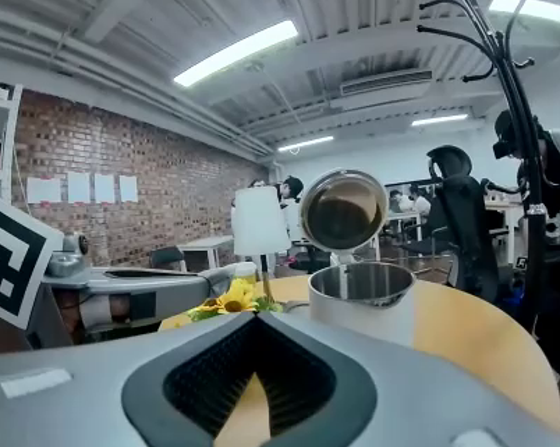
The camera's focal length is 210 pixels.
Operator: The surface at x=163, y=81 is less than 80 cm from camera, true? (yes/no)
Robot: No
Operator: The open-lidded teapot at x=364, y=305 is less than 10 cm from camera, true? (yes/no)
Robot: No
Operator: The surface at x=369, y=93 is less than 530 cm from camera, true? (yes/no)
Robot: Yes
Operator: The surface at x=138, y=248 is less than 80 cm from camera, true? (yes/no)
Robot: No
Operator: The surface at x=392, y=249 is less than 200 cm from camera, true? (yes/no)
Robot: No
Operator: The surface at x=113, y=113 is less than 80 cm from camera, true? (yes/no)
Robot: No
